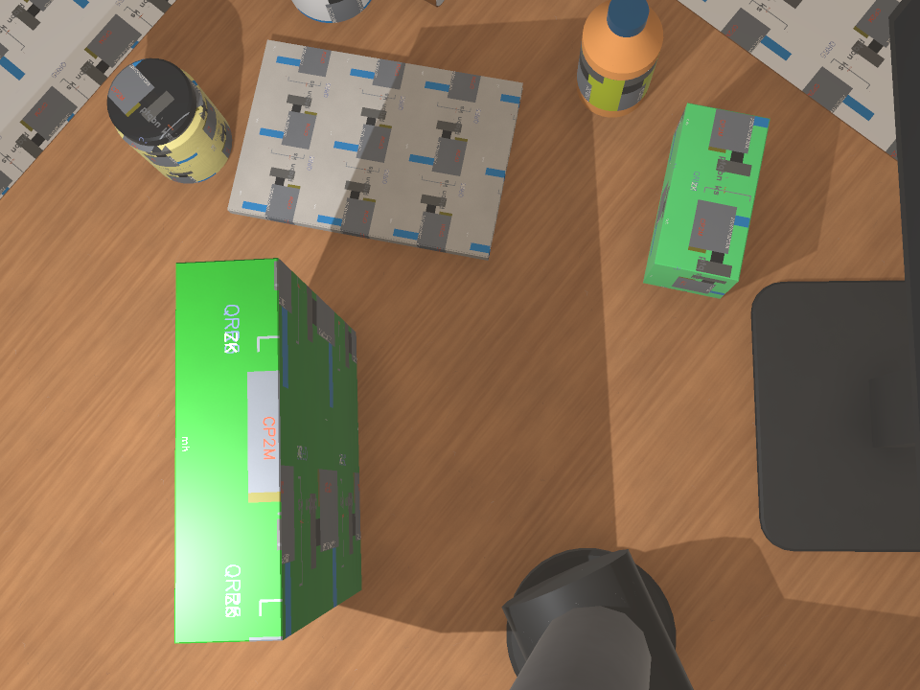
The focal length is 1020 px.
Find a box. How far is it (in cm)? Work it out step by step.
Pixel: (262, 453)
Endpoints: (268, 258), (268, 640)
Size in pixels = 640 - 258 = 382 px
Actual size ≈ 21.4 cm
Depth = focal length * actual size / size in pixels = 1020 * 21.4 / 382 = 57.1 cm
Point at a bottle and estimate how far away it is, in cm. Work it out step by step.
Pixel: (618, 57)
Endpoints: (580, 52), (655, 63)
Size in pixels = sqrt((655 - 580)^2 + (63 - 52)^2) = 76 px
Actual size ≈ 5.9 cm
Depth = focal length * actual size / size in pixels = 1020 * 5.9 / 76 = 79.2 cm
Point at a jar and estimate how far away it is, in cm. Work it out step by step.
Pixel: (169, 121)
Endpoints: (120, 71), (219, 170)
Size in pixels = sqrt((219 - 120)^2 + (170 - 71)^2) = 140 px
Actual size ≈ 11.9 cm
Depth = focal length * actual size / size in pixels = 1020 * 11.9 / 140 = 86.7 cm
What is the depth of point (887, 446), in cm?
79.2
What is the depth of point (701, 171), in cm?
79.4
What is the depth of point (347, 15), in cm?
89.6
